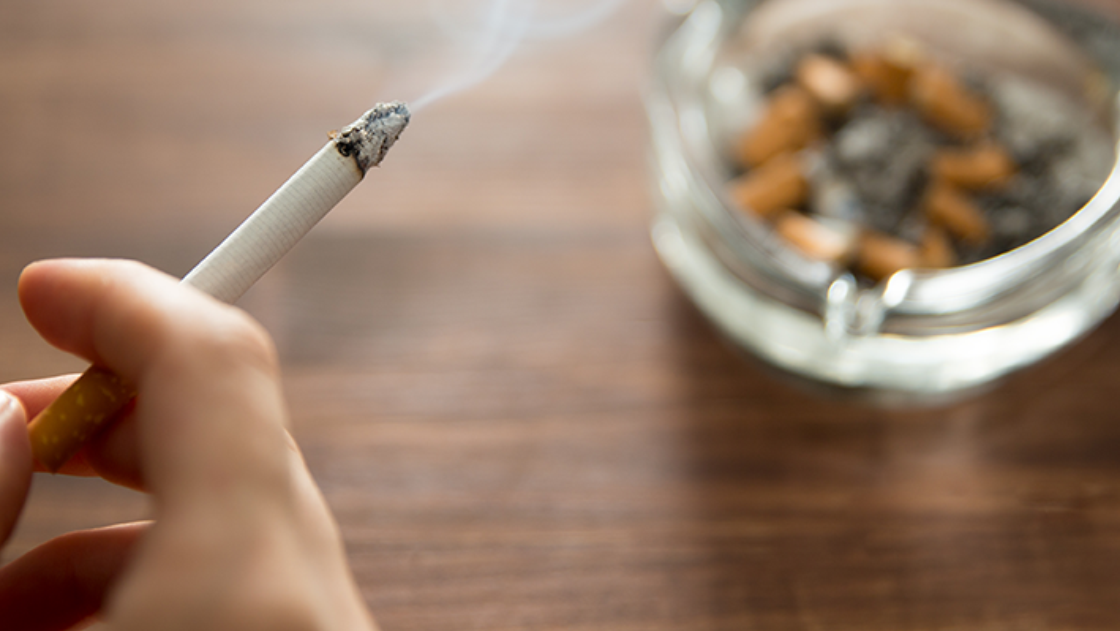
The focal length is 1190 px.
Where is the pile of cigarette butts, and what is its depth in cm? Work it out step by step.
Pixel: (905, 162)
Opposite edges: (732, 152), (1101, 171)
Span in the image = √((1101 − 732)² + (171 − 152)²) = 369 px
Physical span ≈ 7.9 cm
Depth = focal length × physical span / span in the image = 1190 × 7.9 / 369 = 25.5 cm
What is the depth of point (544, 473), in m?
0.23
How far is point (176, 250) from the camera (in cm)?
25.4
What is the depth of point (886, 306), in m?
0.21
